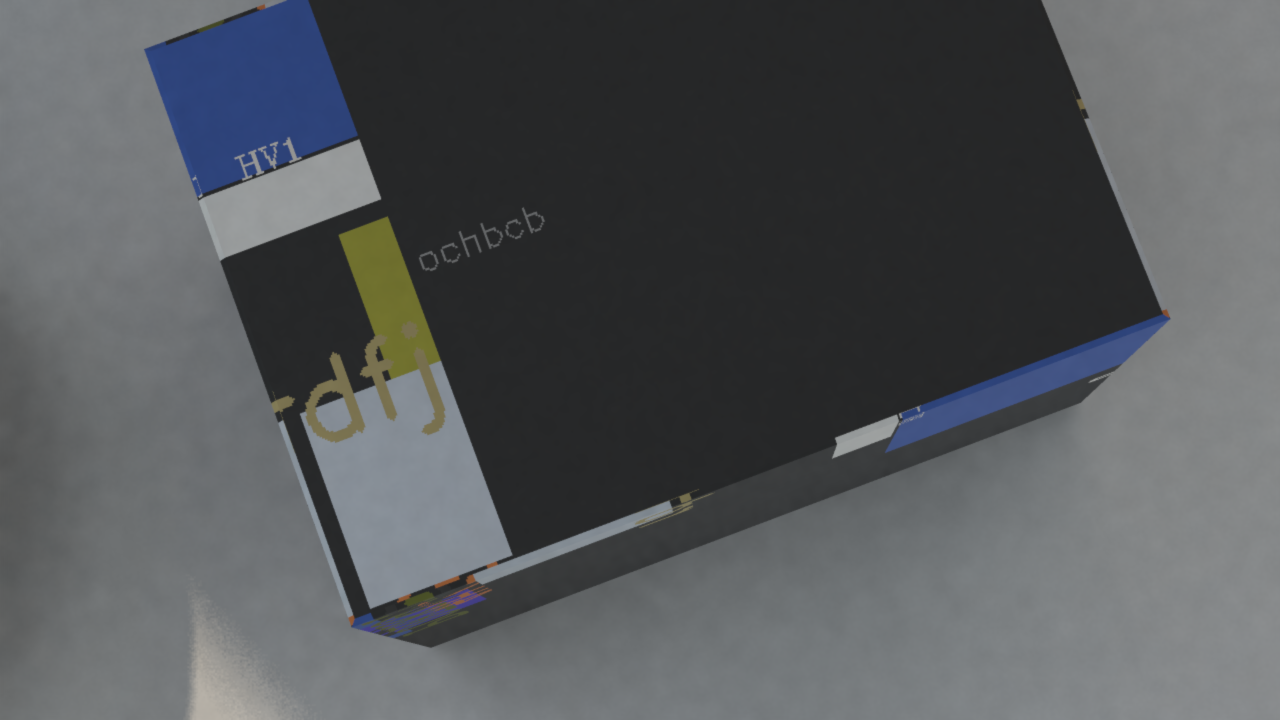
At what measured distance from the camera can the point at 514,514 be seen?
0.347 m

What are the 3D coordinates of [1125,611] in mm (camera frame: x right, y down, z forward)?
(75, 39, 436)

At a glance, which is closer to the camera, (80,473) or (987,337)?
(987,337)

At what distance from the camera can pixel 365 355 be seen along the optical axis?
0.351 m

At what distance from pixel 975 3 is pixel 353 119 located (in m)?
0.079

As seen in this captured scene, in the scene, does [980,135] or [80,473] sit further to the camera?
[80,473]

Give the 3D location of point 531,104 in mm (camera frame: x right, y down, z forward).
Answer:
(-14, -32, 354)

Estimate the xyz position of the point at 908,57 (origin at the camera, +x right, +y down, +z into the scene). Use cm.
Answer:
(3.3, -3.8, 35.3)

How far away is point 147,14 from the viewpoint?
1.486ft

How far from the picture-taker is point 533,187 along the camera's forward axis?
1.157 ft

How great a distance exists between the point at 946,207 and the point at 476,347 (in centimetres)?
6.1

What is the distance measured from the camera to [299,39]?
356mm

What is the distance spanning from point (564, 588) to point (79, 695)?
0.081 metres

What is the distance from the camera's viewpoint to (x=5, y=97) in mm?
452

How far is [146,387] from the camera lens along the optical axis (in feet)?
1.461

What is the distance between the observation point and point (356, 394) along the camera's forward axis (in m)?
0.350

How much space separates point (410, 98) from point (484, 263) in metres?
0.023

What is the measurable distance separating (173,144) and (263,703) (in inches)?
3.52

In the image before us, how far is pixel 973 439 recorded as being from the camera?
0.431 m

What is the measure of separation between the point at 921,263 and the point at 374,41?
7.4 cm

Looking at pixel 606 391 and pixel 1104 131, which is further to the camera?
pixel 1104 131
